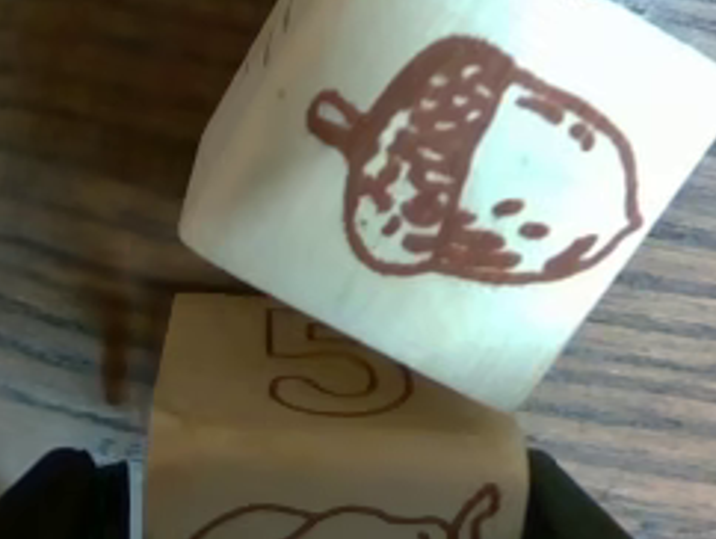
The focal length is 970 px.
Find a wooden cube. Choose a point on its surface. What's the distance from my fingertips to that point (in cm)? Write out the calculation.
Where the fingertips would meet: pixel (265, 505), depth ≈ 9.5 cm
Wooden cube: pixel (335, 504), depth ≈ 7.8 cm
Ahead = object depth - fingertip depth = 7.8 - 9.5 = -1.7 cm
Right of the fingertips ≈ 0.6 cm
Down from the fingertips ≈ -0.6 cm
Distance = √(ahead² + right² + down²) = √((-1.7)² + 0.6² + (-0.6)²) = 1.9 cm
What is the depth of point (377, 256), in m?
0.07
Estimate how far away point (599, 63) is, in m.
0.07
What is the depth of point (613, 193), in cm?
6.9
